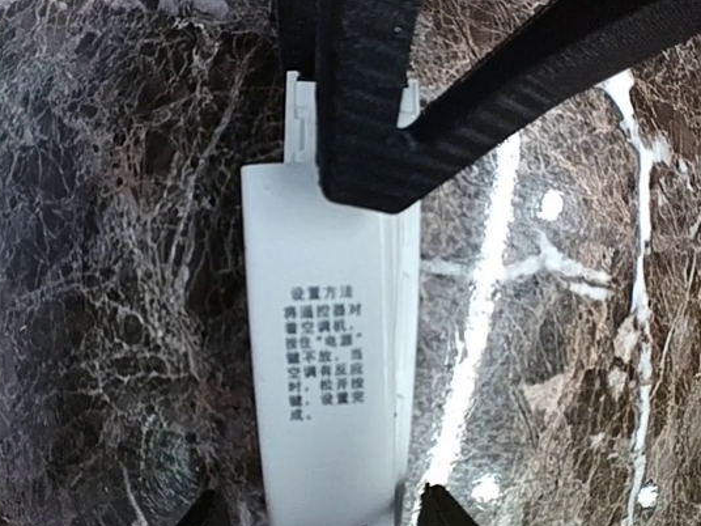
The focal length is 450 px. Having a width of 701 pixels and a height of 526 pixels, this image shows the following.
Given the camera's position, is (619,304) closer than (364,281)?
No

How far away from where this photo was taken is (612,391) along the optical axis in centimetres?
12.6

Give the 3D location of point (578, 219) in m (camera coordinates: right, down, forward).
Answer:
(0.069, -0.013, 0.124)

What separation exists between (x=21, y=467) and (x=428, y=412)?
0.125 metres

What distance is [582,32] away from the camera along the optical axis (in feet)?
0.159

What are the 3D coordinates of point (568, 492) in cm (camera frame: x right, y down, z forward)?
(7.4, 7.5, 12.5)

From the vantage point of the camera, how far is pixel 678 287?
130 millimetres

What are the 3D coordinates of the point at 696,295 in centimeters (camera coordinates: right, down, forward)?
(12.7, 1.1, 13.1)

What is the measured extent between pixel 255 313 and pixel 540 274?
0.271 ft

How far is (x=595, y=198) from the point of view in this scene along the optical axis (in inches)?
4.91

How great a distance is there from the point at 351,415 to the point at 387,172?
0.049 metres

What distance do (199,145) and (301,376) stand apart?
0.065 metres

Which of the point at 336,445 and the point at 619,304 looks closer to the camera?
the point at 336,445

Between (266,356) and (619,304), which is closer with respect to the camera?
(266,356)

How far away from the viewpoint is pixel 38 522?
10.2cm

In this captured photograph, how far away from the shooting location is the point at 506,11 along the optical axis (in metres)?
0.121

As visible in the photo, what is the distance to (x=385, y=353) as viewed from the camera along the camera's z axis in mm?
87

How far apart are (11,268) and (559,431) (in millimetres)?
171

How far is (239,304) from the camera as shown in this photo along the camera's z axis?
0.111 meters

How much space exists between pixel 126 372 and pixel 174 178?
53 millimetres

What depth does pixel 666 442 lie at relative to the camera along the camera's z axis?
0.428 ft
